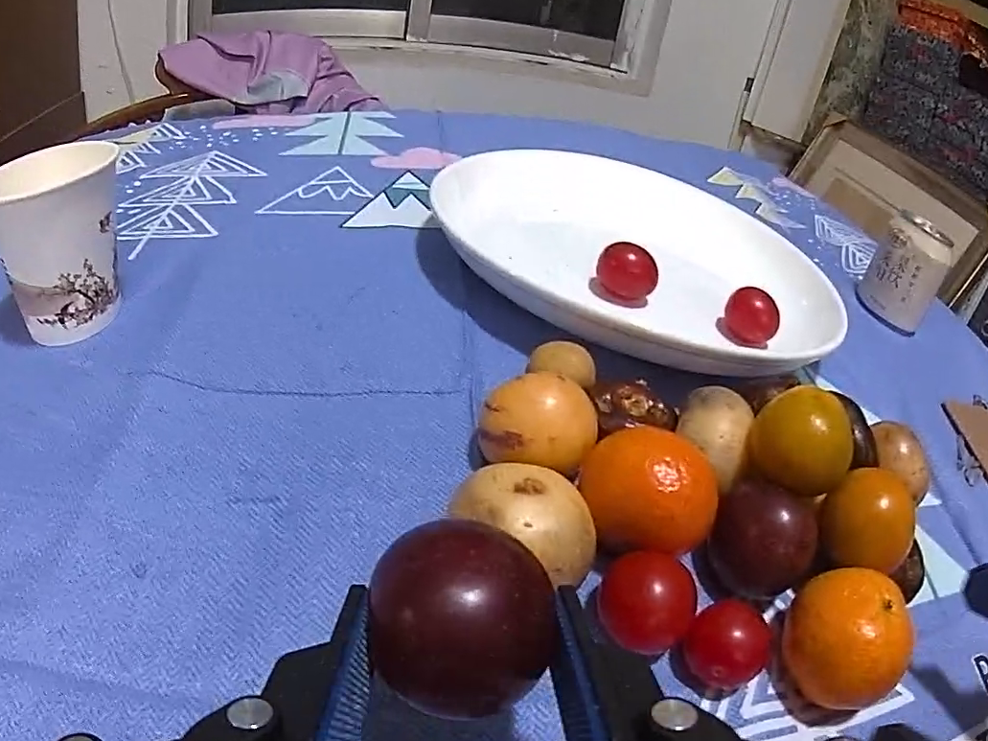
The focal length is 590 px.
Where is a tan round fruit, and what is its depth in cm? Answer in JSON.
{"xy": [518, 498], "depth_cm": 15.9}
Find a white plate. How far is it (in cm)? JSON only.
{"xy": [529, 218], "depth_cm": 35.9}
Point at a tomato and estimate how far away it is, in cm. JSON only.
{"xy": [647, 598], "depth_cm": 15.7}
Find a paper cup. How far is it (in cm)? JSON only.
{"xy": [45, 204], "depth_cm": 18.0}
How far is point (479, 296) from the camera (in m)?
0.29
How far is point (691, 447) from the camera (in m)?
0.17
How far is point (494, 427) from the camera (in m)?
0.20
